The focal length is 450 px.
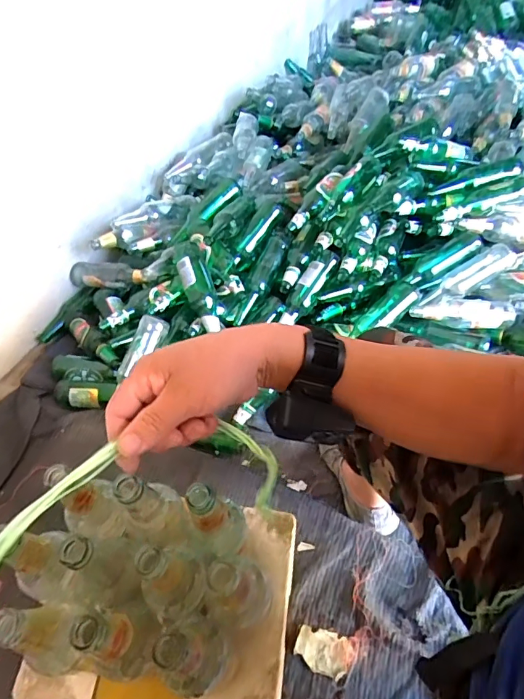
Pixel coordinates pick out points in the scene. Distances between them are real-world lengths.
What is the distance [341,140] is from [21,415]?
3.843ft

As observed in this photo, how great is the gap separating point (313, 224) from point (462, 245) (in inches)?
14.32

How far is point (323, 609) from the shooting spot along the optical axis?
2.540ft

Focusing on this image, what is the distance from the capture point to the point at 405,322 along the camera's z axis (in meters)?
1.065

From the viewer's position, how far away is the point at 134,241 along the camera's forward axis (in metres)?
1.164

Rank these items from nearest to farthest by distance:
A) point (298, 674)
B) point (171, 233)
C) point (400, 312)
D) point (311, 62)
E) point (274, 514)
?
point (274, 514) < point (298, 674) < point (400, 312) < point (171, 233) < point (311, 62)

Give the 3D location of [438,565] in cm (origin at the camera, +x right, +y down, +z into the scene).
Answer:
(19.4, 23.7, 49.4)

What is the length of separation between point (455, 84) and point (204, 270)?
41.16 inches

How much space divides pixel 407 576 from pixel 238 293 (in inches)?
25.54

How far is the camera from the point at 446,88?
138.7cm

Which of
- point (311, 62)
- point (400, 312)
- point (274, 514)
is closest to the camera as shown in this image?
point (274, 514)

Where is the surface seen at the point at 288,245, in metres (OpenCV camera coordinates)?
(0.065, -0.257, 1.114)

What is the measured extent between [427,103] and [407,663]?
1.421 m

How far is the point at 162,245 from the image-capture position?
1.198 m

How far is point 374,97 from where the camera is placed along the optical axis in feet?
4.216

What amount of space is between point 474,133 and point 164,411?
1442 millimetres

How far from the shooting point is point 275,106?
1.409m

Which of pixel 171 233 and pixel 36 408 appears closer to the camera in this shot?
pixel 36 408

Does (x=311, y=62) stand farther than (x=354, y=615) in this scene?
Yes

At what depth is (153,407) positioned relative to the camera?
32.9 cm

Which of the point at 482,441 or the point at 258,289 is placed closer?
the point at 482,441

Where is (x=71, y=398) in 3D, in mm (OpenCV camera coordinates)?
(-440, 113, 1039)

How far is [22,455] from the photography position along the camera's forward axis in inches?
38.74
